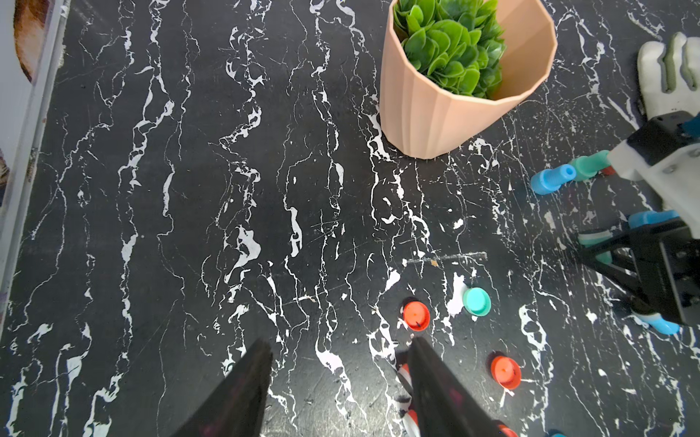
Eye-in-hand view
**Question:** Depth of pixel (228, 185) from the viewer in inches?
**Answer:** 10.9 inches

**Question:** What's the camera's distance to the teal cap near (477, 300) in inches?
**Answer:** 10.1 inches

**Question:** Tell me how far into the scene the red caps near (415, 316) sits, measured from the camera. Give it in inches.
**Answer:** 9.9 inches

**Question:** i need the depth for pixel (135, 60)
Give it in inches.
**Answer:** 12.2 inches

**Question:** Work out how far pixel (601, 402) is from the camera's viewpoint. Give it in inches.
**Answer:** 9.5 inches

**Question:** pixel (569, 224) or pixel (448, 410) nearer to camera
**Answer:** Pixel (448, 410)

